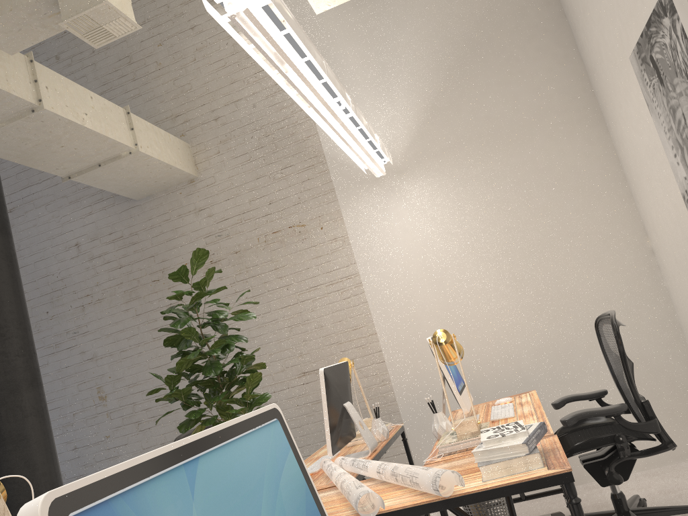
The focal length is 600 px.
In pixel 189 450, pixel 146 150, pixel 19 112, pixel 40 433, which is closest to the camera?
pixel 189 450

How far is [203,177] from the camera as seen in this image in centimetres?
491

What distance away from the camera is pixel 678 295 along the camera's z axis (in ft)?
12.3

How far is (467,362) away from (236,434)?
3694mm

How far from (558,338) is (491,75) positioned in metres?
1.96

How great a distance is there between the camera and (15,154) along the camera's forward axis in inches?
145

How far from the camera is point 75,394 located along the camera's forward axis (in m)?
5.07

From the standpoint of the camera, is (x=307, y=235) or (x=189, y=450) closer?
(x=189, y=450)

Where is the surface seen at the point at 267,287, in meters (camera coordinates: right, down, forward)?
(-0.61, 0.16, 4.70)

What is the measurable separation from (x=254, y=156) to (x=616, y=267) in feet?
9.27

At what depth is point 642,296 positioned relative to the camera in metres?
4.00

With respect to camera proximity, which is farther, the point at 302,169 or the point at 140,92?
the point at 140,92

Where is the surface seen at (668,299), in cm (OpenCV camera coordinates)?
(215, 22, 396)

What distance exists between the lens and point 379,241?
14.7 ft

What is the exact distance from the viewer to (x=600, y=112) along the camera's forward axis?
13.6 feet

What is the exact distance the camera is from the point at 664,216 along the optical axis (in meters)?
3.54

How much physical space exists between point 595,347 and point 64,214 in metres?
4.45

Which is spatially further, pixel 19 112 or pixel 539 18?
pixel 539 18

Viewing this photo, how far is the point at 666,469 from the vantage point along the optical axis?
12.5 ft

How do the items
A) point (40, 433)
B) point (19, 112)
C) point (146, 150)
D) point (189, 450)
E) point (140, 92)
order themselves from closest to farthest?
1. point (189, 450)
2. point (19, 112)
3. point (40, 433)
4. point (146, 150)
5. point (140, 92)

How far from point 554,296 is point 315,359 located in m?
1.80

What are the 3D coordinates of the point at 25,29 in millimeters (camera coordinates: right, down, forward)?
(-1473, -1099, 2752)

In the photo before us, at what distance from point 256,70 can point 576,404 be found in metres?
3.51
